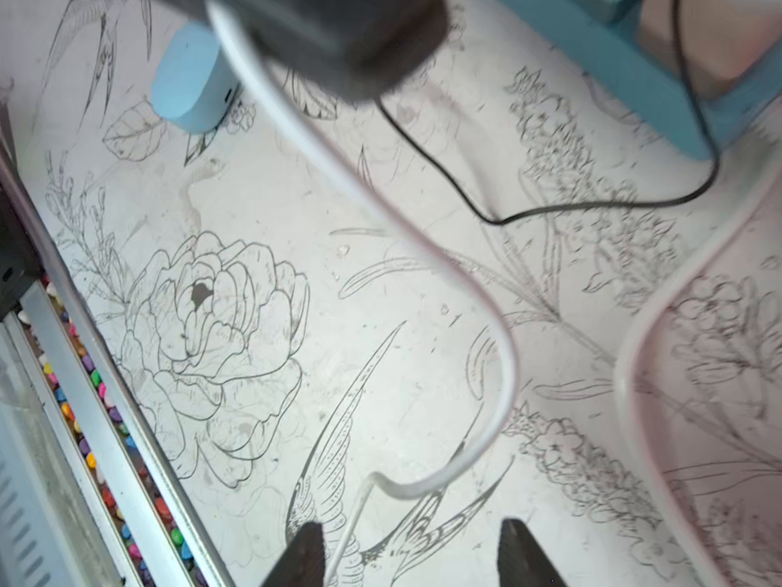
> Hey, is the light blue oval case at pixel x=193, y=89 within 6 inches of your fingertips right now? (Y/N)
N
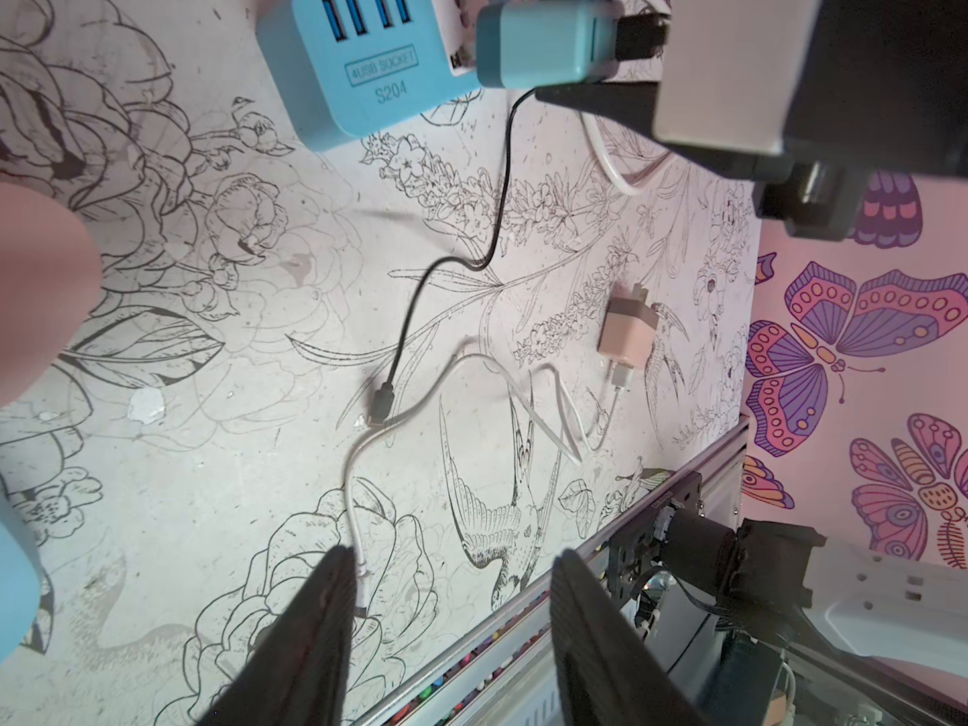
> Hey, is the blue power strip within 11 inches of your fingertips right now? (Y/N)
Y
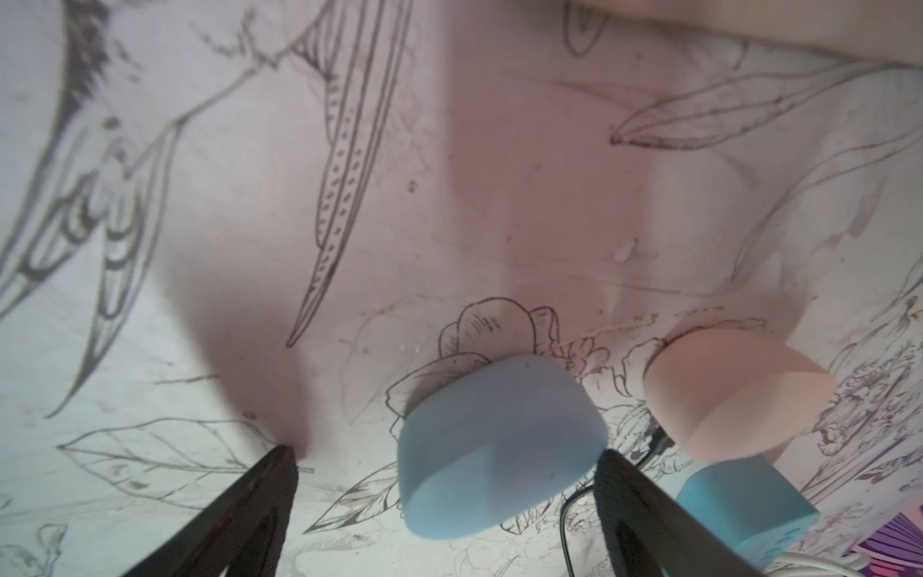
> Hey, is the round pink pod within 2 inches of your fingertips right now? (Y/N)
N
